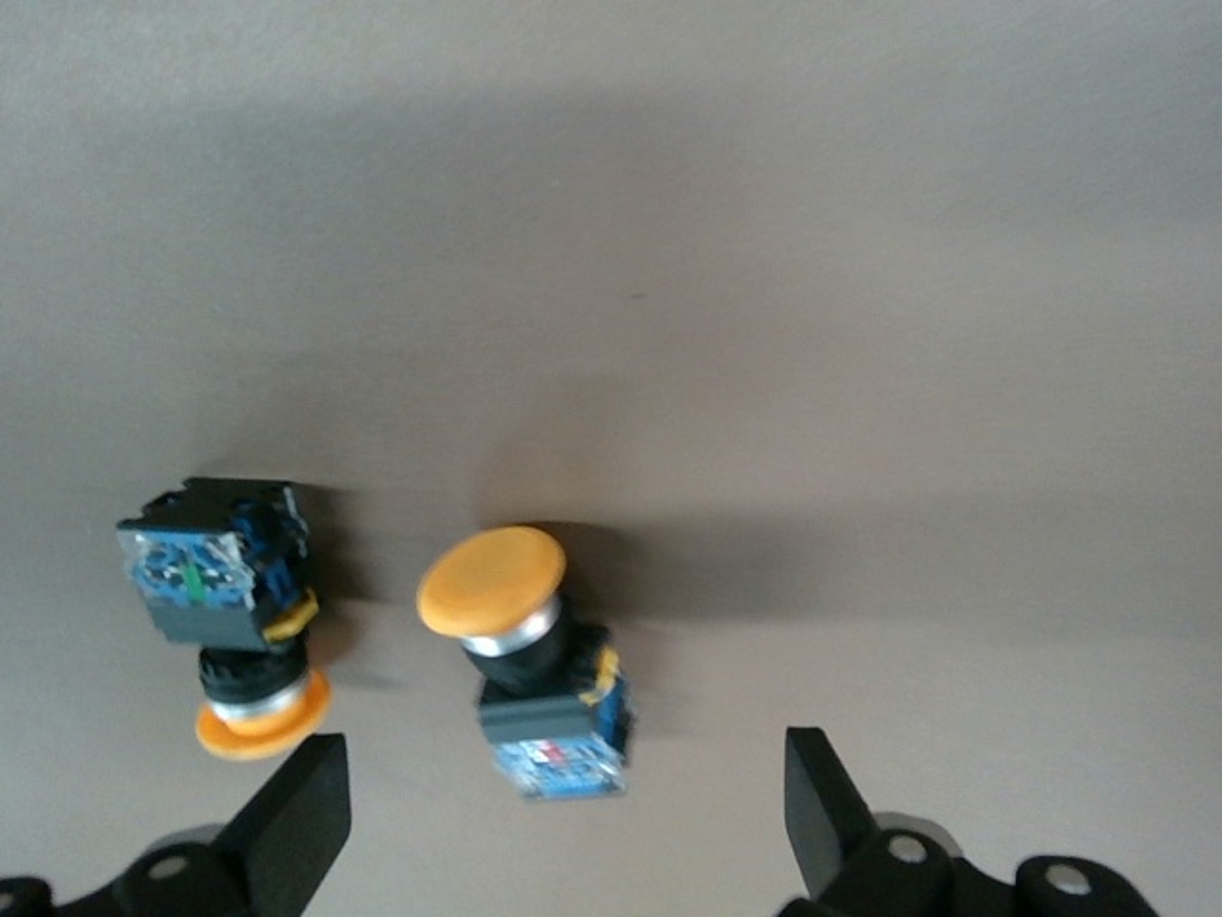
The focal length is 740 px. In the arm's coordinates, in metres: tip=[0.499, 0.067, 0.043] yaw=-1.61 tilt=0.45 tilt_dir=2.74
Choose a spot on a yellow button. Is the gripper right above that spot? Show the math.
Yellow button: pixel (499, 574)
Where the gripper would land: (611, 593)
Offset right in the picture ≈ -0.025 m
Offset up in the picture ≈ 0.019 m
Picture right, in the arm's axes = (cos(yaw), sin(yaw)) = (cos(-1.61), sin(-1.61)) = (-0.039, -0.999)
Picture up, in the arm's axes = (-sin(yaw), cos(yaw)) = (0.999, -0.039)
Move = offset right * picture right + offset up * picture up = -0.025 * (-0.039, -0.999) + 0.019 * (0.999, -0.039) = (0.020, 0.024) m
Target = tip + move = (0.499, 0.067) + (0.020, 0.024) = (0.519, 0.091) m
Distance to move = sqrt(0.020^2 + 0.024^2) = 0.031 m
Lined up (within 0.02 m)? 0.031 >= 0.02, so no
